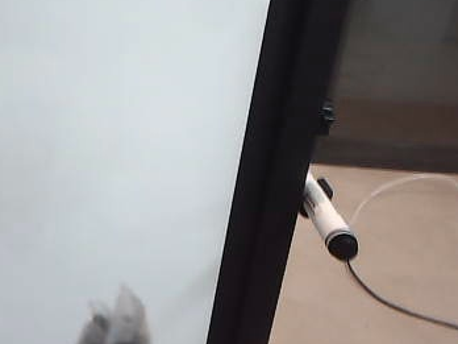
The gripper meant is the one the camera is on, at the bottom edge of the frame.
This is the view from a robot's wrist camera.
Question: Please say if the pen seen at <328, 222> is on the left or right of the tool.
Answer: right

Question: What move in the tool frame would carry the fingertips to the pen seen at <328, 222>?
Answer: right by 8.9 cm; down by 13.8 cm; forward by 17.1 cm

